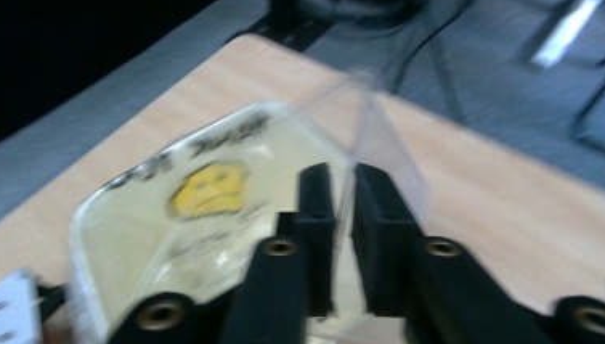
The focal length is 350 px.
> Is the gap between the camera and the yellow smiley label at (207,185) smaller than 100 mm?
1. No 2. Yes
1. No
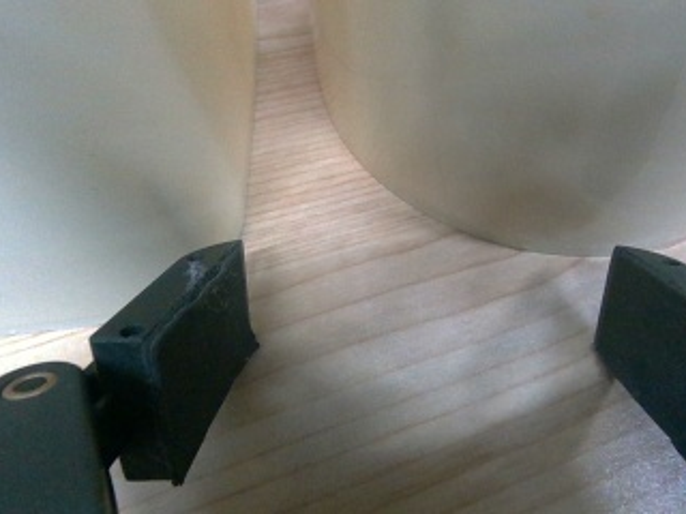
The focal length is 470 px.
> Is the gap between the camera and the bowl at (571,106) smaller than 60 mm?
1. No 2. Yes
1. No
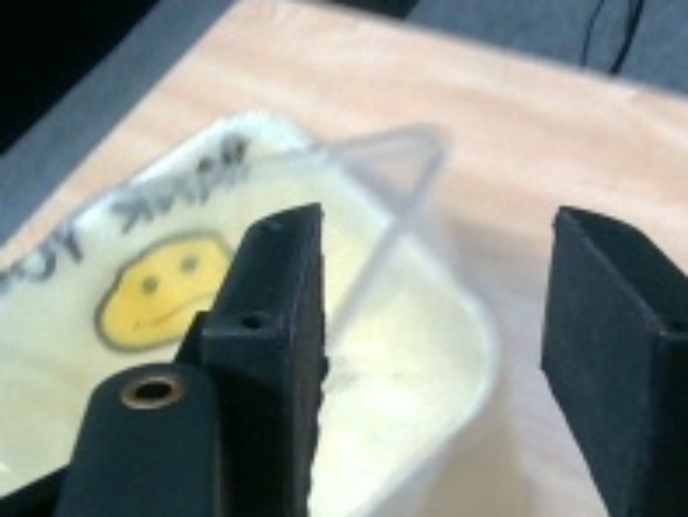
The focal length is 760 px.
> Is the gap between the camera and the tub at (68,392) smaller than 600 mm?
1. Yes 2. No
1. Yes
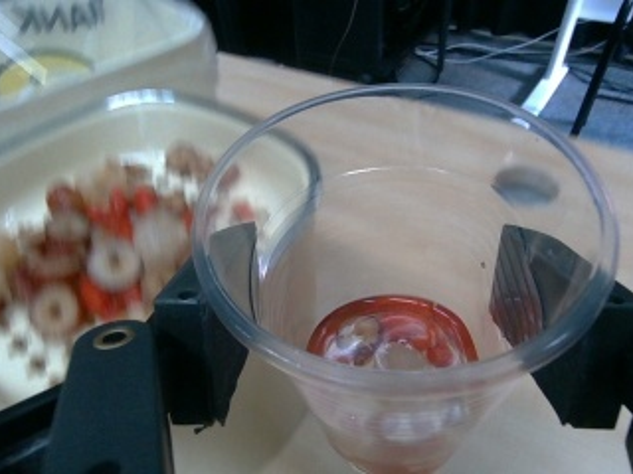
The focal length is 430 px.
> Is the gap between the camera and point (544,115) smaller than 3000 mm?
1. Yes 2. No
1. Yes
